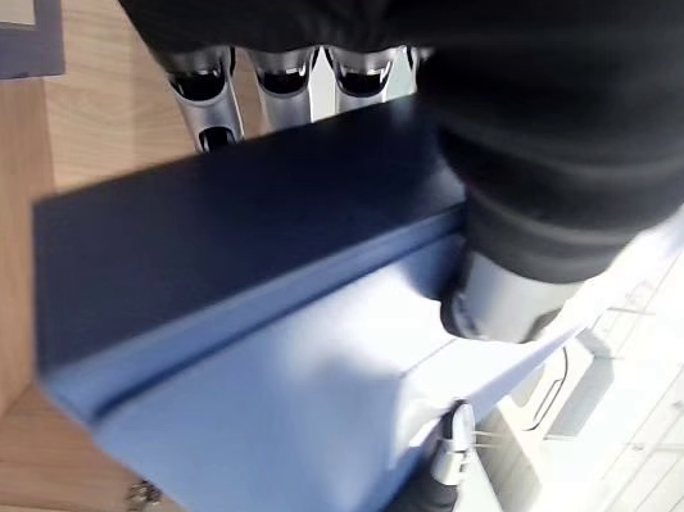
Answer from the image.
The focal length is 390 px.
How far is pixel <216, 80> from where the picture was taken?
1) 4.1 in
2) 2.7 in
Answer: 1) 4.1 in
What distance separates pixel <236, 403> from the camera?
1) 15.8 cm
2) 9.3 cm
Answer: 2) 9.3 cm
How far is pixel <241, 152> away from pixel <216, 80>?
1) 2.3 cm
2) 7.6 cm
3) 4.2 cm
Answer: 1) 2.3 cm
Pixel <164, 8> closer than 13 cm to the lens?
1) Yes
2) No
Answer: 1) Yes
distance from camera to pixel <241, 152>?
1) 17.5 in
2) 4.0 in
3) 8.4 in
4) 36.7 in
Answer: 2) 4.0 in
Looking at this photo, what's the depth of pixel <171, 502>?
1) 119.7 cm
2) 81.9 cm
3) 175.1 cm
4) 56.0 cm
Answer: 4) 56.0 cm
